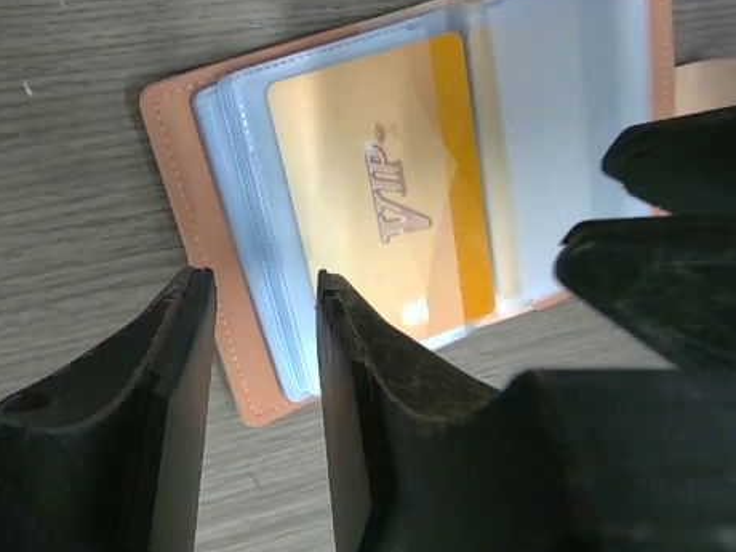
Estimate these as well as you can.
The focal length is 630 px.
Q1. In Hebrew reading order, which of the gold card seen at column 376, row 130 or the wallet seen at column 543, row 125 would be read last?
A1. The gold card.

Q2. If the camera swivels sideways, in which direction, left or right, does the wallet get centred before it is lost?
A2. Right.

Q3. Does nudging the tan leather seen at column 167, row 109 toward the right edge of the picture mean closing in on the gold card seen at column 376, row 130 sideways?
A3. Yes.

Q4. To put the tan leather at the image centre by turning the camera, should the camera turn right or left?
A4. Left.

